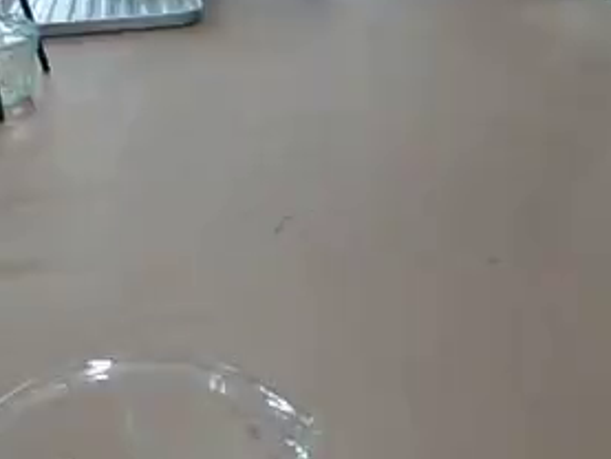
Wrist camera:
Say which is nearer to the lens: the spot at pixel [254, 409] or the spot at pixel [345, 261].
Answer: spot at pixel [254, 409]
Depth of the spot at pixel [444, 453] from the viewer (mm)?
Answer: 252
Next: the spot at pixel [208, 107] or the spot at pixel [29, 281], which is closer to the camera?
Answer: spot at pixel [29, 281]
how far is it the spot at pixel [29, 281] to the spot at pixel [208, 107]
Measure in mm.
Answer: 233
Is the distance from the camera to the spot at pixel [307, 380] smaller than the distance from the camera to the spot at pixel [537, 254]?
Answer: yes
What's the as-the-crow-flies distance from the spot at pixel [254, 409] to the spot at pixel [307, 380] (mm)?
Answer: 113
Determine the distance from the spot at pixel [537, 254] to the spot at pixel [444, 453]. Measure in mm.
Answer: 133
